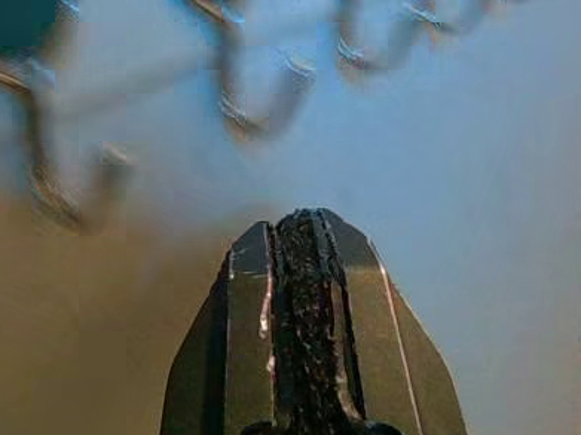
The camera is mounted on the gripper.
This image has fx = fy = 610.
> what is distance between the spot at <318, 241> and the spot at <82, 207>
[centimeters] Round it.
4 cm or so.
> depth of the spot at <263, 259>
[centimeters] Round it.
I'd estimate 9 cm.
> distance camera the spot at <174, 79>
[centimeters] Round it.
Roughly 10 cm.
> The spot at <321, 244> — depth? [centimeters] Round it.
The spot at <321, 244> sits about 9 cm away.
